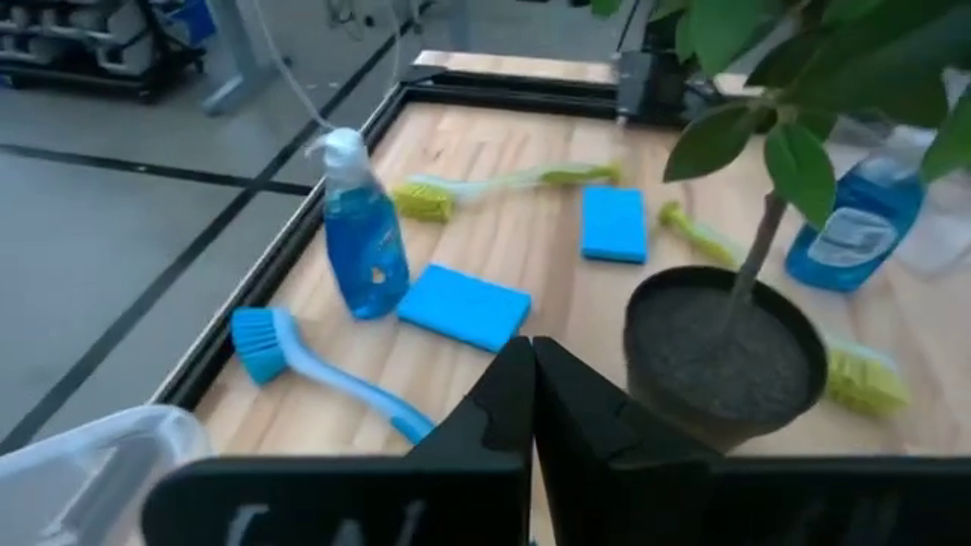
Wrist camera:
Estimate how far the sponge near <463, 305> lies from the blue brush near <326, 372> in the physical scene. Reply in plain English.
It's about 126 millimetres.
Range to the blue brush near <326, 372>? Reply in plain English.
Roughly 381 millimetres from the viewpoint.
